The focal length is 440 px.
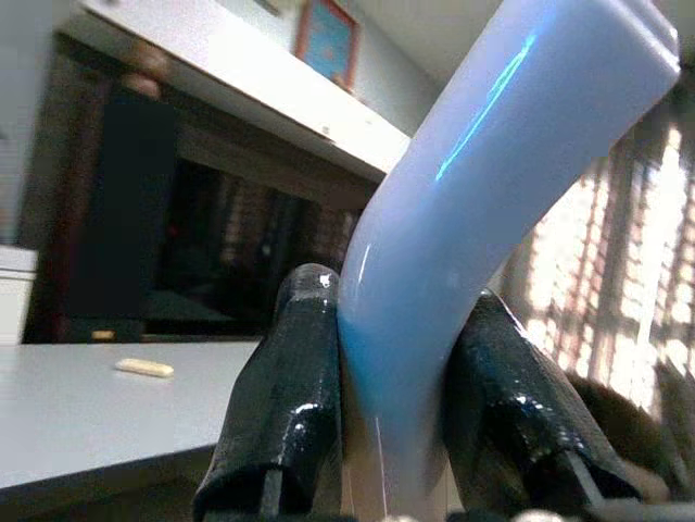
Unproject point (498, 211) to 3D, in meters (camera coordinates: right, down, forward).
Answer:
(0.021, -0.006, 0.062)

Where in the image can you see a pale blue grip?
[489,163]

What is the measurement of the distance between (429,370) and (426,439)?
1.3 centimetres

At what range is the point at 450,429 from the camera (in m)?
0.070

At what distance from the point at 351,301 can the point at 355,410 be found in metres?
0.019

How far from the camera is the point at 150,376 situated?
0.947 metres

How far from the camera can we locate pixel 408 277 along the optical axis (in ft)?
0.209

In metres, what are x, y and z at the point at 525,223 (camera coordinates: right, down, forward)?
(0.026, -0.005, 0.065)

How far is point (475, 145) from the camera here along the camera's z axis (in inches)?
2.38

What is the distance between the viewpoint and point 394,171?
75mm

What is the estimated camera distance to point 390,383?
2.69 inches

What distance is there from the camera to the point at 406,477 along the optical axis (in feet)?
0.245

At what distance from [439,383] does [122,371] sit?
1036 millimetres

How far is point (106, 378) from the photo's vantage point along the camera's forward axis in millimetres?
897
